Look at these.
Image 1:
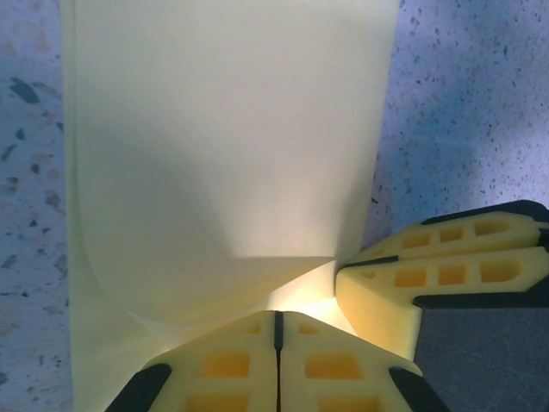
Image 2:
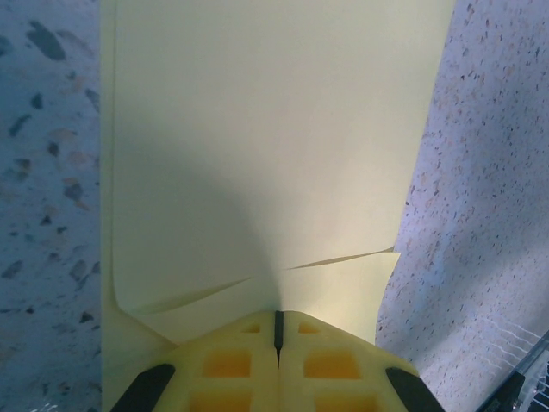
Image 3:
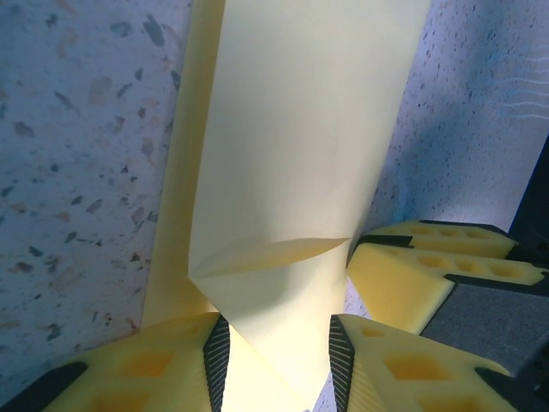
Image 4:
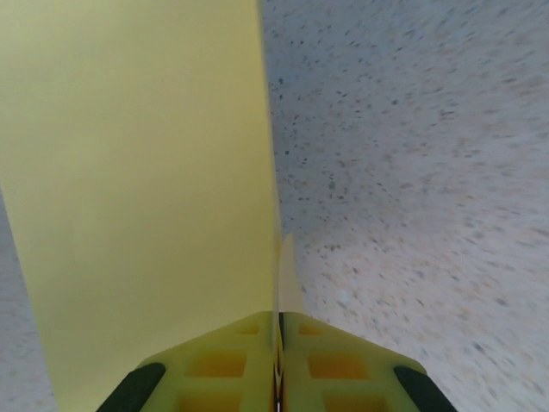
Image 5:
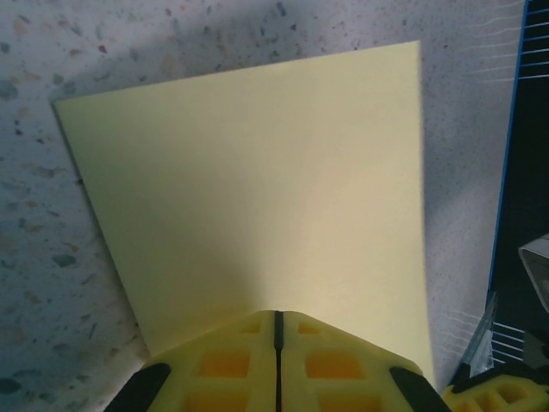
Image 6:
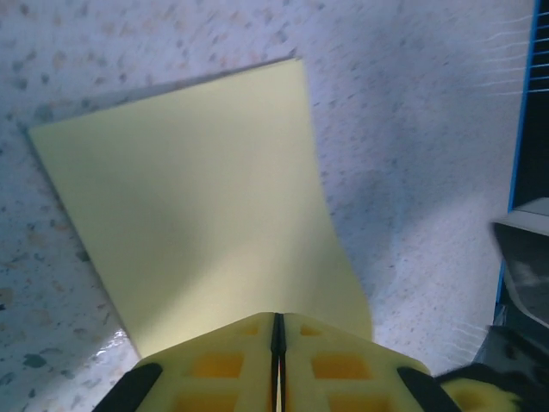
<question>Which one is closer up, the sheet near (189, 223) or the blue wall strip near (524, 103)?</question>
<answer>sheet</answer>
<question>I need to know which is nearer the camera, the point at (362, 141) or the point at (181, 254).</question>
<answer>point at (181, 254)</answer>
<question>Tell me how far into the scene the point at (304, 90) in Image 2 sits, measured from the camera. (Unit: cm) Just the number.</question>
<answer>7.6</answer>
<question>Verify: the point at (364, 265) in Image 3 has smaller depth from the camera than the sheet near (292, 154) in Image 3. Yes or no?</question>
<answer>no</answer>
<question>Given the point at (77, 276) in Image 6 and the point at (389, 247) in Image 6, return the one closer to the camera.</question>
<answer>point at (77, 276) in Image 6</answer>
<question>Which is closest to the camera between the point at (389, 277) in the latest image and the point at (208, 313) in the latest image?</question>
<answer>point at (208, 313) in the latest image</answer>
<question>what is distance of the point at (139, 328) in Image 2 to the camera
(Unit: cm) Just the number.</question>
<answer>6.9</answer>
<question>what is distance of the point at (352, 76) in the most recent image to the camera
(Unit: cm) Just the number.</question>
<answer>15.9</answer>
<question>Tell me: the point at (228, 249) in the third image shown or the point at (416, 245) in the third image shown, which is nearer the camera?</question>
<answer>point at (228, 249) in the third image shown</answer>
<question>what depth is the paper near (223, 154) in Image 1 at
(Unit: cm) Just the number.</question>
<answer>9.0</answer>
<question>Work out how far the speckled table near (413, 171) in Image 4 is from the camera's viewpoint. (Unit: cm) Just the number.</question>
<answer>19.5</answer>
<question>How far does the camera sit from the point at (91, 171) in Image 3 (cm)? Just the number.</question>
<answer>6.1</answer>
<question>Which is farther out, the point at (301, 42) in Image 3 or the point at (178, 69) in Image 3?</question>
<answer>point at (301, 42) in Image 3</answer>
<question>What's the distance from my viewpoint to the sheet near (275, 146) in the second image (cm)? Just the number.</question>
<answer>7.6</answer>
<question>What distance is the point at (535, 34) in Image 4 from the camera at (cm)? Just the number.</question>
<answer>17.7</answer>
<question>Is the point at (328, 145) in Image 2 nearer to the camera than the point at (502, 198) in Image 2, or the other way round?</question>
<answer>point at (328, 145) in Image 2</answer>
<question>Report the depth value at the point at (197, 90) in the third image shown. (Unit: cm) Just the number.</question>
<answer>7.1</answer>
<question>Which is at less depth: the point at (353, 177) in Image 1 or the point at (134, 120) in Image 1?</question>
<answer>point at (134, 120) in Image 1</answer>
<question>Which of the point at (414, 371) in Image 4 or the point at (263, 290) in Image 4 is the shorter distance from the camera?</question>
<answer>point at (414, 371) in Image 4</answer>
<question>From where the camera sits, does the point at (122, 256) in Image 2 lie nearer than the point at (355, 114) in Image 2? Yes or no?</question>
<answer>yes</answer>
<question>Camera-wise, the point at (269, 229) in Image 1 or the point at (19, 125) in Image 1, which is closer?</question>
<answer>point at (19, 125) in Image 1</answer>
